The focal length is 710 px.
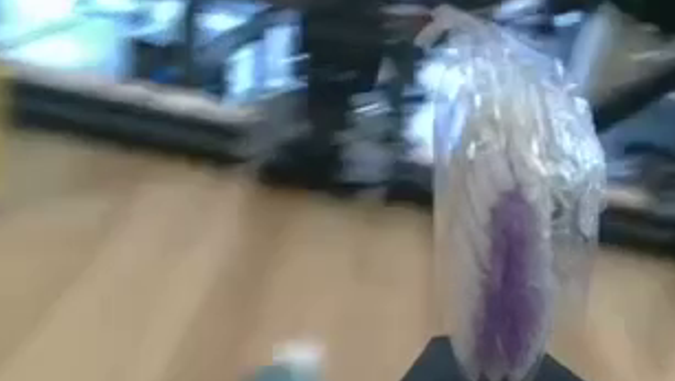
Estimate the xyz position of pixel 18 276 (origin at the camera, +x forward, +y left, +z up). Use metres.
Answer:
(0.422, 0.179, -0.049)

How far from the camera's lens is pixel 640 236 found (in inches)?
24.52

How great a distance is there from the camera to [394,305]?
465mm

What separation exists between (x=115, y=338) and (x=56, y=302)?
0.05 meters

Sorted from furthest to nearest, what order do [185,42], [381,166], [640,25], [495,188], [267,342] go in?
[185,42], [381,166], [267,342], [640,25], [495,188]

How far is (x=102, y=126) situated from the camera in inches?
24.94

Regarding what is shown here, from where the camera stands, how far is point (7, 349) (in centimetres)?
36.1

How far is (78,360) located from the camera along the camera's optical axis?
0.36 metres

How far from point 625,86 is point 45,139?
0.48 m

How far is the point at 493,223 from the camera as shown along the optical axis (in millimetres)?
82

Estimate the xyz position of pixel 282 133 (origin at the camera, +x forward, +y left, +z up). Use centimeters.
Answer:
(63.0, 4.5, 4.9)

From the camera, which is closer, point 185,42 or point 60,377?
point 60,377

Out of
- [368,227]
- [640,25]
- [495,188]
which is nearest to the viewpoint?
[495,188]

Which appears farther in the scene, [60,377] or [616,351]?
[616,351]

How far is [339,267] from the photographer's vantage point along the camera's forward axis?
0.50 m

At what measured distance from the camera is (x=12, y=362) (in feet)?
1.16

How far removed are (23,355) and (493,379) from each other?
32.8 cm

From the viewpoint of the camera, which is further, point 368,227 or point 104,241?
point 368,227

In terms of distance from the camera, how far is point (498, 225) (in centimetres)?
8.1

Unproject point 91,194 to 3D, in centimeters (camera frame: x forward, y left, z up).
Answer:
(53.6, 17.5, -0.4)

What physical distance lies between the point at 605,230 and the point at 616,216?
0.087 feet
